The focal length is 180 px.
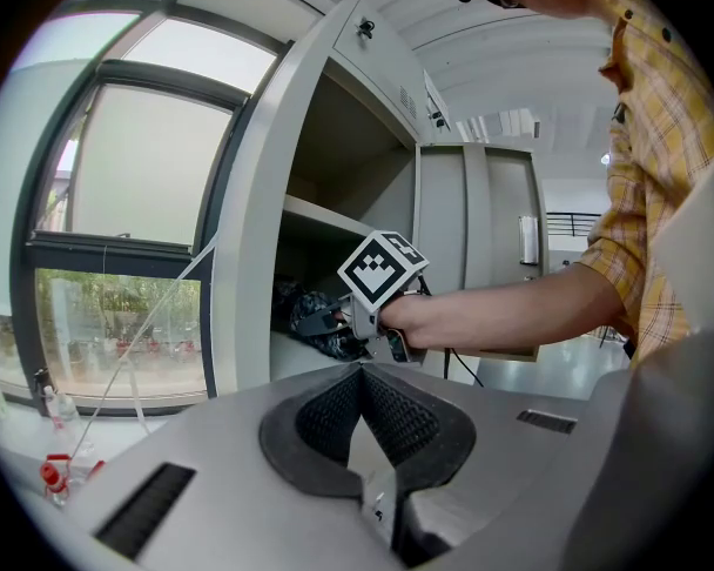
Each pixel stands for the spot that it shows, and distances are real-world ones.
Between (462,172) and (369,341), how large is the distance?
0.360m

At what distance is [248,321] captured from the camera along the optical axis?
131mm

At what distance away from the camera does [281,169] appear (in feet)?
0.439

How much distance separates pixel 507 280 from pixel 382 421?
32.6 centimetres

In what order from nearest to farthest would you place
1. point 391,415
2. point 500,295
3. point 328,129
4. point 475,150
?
point 391,415, point 500,295, point 475,150, point 328,129

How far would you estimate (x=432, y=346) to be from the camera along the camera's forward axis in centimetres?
19.2

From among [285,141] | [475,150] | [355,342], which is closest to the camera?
[285,141]

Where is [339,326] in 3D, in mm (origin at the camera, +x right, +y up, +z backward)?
(-22, -53, -227)

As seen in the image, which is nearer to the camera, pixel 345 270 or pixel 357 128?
pixel 345 270

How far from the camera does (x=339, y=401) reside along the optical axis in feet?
0.277

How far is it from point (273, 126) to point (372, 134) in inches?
11.04

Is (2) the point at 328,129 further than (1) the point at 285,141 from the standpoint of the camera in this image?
Yes

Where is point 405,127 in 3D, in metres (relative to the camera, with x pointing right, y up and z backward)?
(0.098, 0.317, -0.277)

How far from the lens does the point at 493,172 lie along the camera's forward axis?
0.264 metres

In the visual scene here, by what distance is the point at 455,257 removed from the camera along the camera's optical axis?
0.298 meters

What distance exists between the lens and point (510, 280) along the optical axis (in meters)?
0.263

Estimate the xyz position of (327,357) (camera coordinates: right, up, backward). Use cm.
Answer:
(-4.2, -10.2, -23.9)

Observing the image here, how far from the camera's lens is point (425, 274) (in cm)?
32.4

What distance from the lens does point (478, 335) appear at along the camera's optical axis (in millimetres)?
165

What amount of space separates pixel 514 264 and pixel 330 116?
1.470ft

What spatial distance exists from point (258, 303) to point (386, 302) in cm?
13.0

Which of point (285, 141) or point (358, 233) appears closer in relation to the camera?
point (285, 141)

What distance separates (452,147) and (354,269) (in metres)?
0.351
